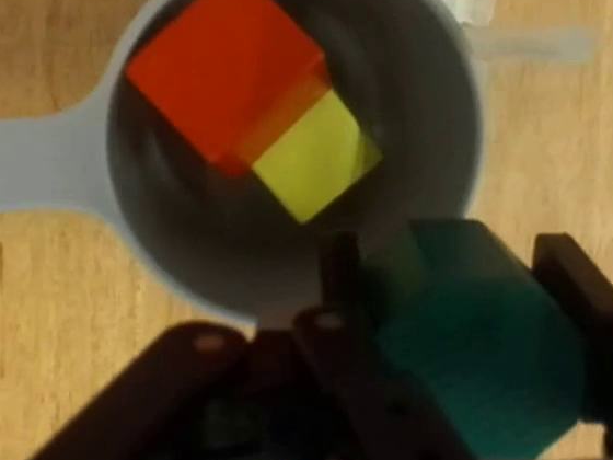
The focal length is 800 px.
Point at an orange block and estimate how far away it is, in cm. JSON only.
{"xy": [222, 61], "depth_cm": 16.3}
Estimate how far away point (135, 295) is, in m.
0.233
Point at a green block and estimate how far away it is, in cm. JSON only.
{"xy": [487, 368], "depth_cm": 13.5}
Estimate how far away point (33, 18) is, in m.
0.212
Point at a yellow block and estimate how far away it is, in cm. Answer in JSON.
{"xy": [314, 161], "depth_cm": 20.1}
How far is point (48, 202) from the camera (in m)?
0.165
